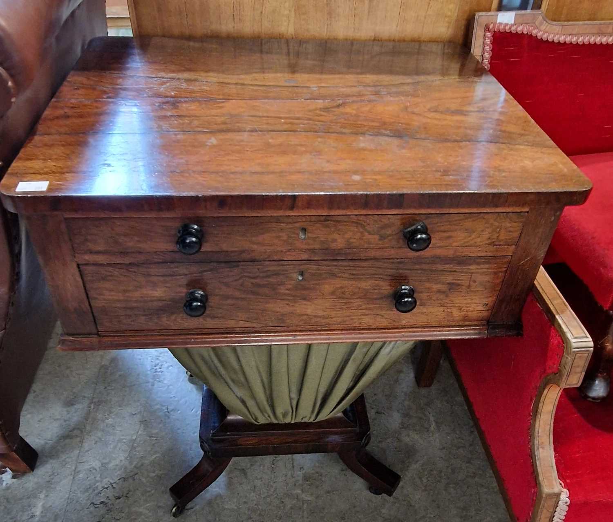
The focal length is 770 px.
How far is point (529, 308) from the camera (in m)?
0.92
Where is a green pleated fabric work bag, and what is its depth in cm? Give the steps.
Location: (290, 377)
Edge pixels: (189, 371), (415, 343)
Apparent size = √((415 − 189)² + (371 − 343)²) = 228 px
Physical size ≈ 30.3 cm
Distance from the camera = focal length × physical size / apparent size = 770 × 30.3 / 228 = 102.3 cm
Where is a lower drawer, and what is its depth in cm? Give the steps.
Location: (291, 294)
Edge pixels: (89, 297), (497, 291)
Apparent size = √((497 − 89)² + (297 − 291)²) = 408 px
Physical size ≈ 46.6 cm
Distance from the camera = focal length × physical size / apparent size = 770 × 46.6 / 408 = 87.9 cm
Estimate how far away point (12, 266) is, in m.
0.96
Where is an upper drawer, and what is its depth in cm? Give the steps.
Location: (298, 234)
Edge pixels: (70, 234), (518, 234)
Apparent size = 518 − 70 = 448 px
Physical size ≈ 48.3 cm
Distance from the camera = focal length × physical size / apparent size = 770 × 48.3 / 448 = 83.0 cm
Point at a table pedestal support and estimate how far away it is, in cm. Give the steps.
Location: (280, 442)
Edge pixels: (203, 449), (368, 442)
Apparent size = √((368 − 203)² + (449 − 442)²) = 165 px
Physical size ≈ 24.6 cm
Distance from the camera = focal length × physical size / apparent size = 770 × 24.6 / 165 = 114.8 cm
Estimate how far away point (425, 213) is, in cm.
82.1
